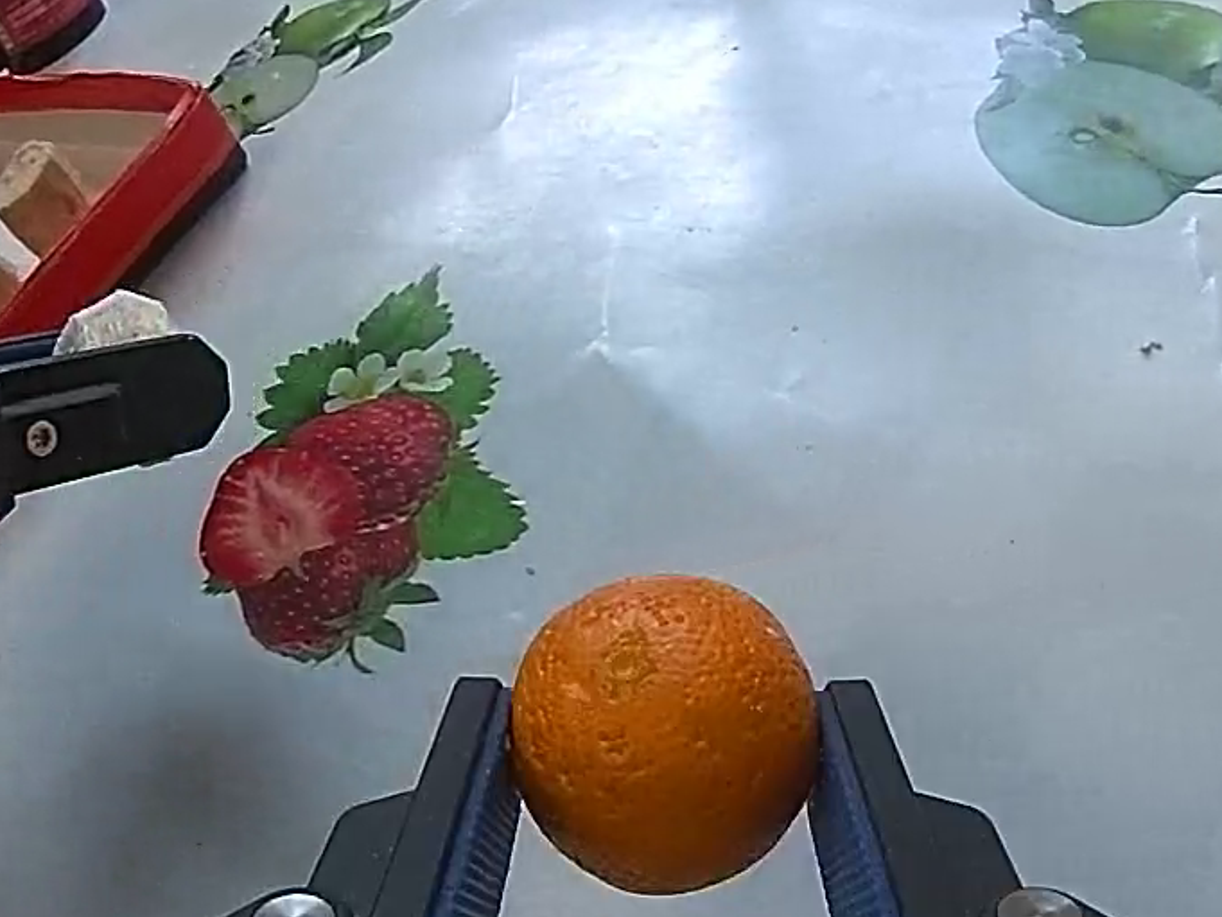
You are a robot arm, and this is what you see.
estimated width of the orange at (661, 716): 3.0cm
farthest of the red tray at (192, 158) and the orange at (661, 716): the red tray
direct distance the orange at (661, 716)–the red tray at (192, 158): 24.7cm
